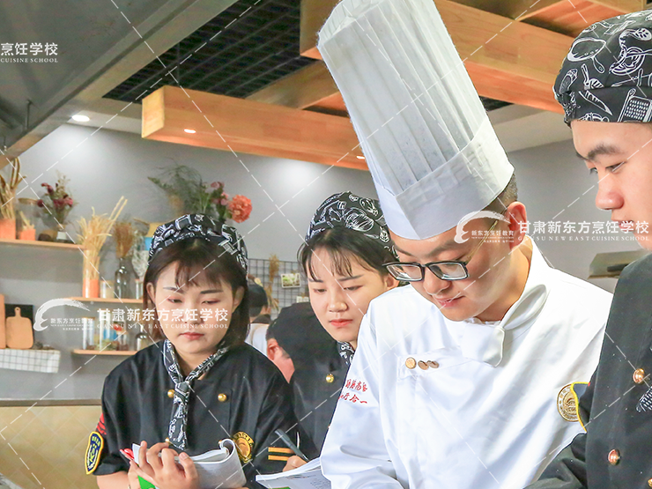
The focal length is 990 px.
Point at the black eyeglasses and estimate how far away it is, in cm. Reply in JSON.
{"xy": [433, 267], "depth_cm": 147.5}
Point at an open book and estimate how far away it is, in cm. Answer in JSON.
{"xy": [211, 481], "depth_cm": 187.5}
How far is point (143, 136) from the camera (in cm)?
178.3
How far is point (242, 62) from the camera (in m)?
2.007
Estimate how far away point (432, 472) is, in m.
1.638
